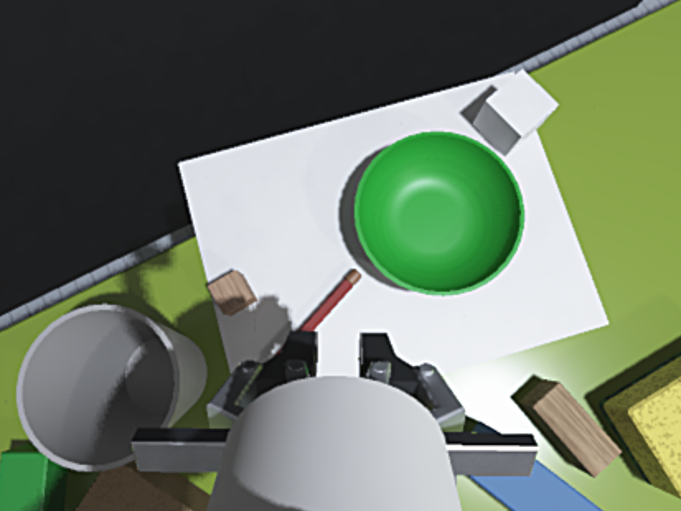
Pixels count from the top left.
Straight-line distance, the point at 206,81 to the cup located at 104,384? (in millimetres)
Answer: 485 mm.
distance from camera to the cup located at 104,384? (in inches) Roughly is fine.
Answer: 13 in.
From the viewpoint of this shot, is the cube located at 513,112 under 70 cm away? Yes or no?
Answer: Yes.
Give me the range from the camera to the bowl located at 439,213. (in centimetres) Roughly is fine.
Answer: 36 cm.
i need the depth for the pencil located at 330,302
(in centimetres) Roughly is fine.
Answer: 34 cm.
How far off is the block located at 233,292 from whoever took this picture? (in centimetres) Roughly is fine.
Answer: 33 cm.
